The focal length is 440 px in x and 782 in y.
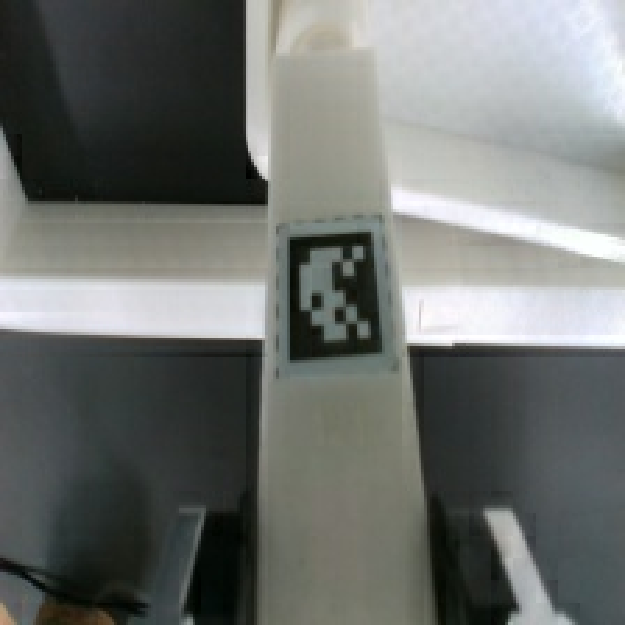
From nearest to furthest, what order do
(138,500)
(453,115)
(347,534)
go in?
(347,534)
(453,115)
(138,500)

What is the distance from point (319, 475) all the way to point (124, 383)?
0.23 metres

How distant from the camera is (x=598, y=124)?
177 millimetres

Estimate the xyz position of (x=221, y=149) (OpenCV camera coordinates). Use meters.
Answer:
(-0.043, -0.040, 0.198)

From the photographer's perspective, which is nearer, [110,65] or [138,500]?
[110,65]

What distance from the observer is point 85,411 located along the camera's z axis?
28.8 cm

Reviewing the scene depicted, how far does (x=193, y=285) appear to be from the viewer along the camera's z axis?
0.631 ft

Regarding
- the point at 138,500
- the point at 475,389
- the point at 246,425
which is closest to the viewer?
the point at 475,389

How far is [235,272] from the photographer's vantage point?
0.19 meters

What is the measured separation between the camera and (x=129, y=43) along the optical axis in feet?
0.59

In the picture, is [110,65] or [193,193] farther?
[193,193]

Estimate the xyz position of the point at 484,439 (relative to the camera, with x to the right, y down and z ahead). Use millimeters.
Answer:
(103, 46, 272)

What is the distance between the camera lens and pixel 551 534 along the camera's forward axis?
31.3 cm

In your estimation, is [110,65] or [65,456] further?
[65,456]

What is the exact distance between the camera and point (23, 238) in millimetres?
207

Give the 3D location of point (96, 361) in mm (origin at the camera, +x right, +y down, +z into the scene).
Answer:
(-133, 18, 267)

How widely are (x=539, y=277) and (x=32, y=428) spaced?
313mm

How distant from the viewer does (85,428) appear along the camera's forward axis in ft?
0.97

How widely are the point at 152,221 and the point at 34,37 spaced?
61 mm

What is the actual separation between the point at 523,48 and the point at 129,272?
0.17 m

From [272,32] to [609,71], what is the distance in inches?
5.02

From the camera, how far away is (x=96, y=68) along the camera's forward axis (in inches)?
7.28

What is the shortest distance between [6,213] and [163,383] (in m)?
0.10
